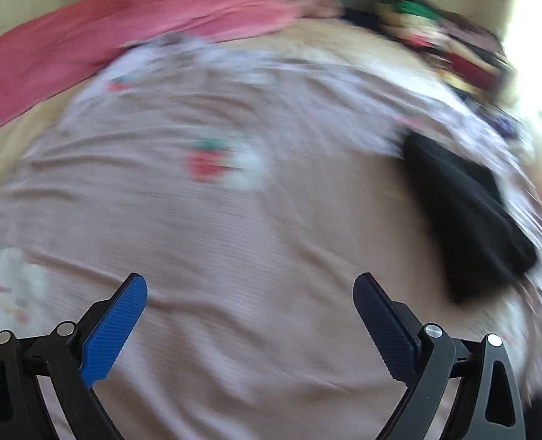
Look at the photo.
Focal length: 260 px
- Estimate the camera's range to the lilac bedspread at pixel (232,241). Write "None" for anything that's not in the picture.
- 22.2 cm
